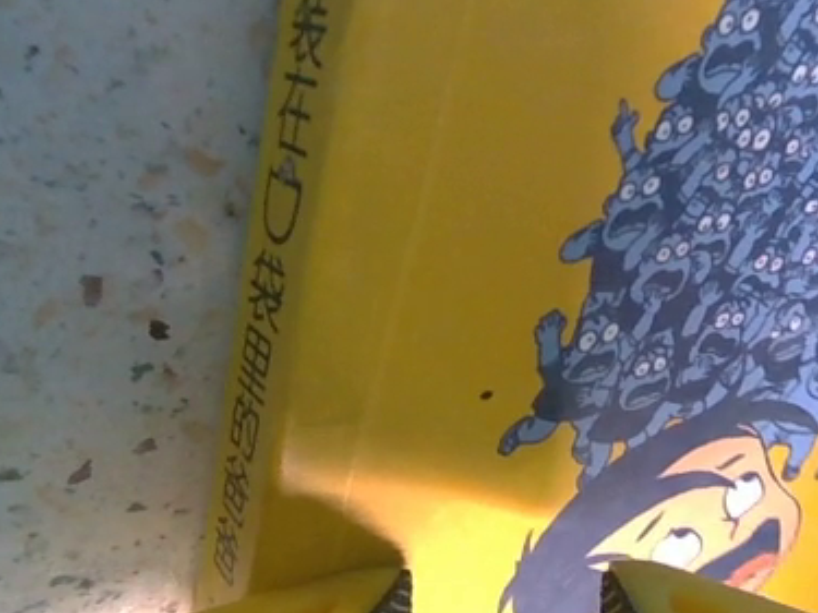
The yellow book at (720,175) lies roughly 5.1 centimetres from the fingertips.
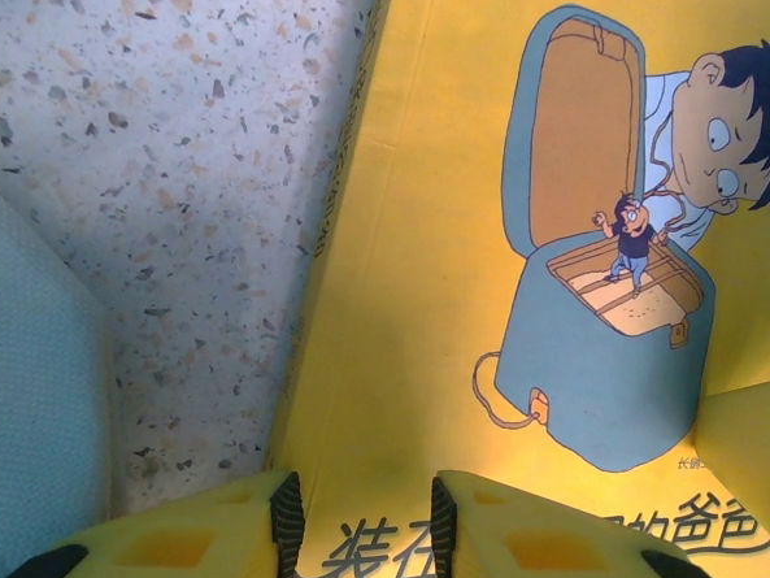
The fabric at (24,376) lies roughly 5.8 centimetres from the fingertips.
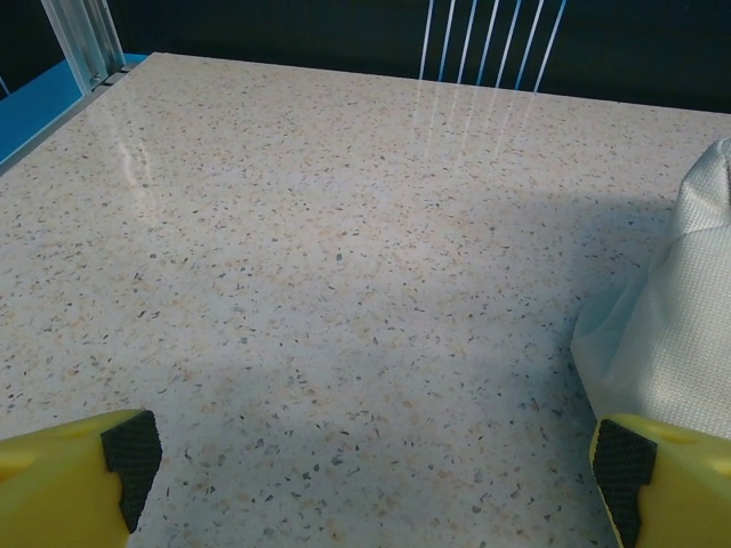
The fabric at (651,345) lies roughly 9.7 centimetres from the fingertips.
